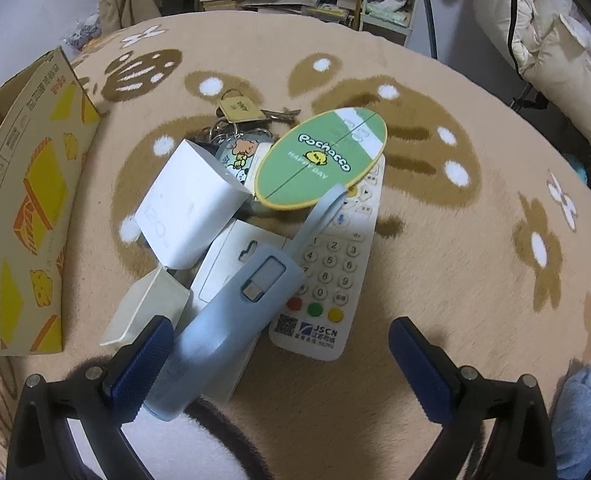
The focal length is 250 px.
The estimated depth of the tan carpet at x=467, y=259 from the camera is 158 millimeters.
From the look of it, the green oval case at x=319, y=161 is 145 millimeters from the camera.
In the real scene, the white remote at x=335, y=268 and the padlock at x=238, y=108 are separated by 146 millimeters, point to point.
The depth of the flat white box at x=232, y=255 is 146 millimeters.
The camera is separated from the strap at x=318, y=220 by 125 millimeters.
Going straight from the tan carpet at x=467, y=259 to the flat white box at x=232, y=255 covers 166 millimeters.
Comparing how far the point at x=326, y=254 and the padlock at x=238, y=108 are from the camera, the nearer is the point at x=326, y=254.
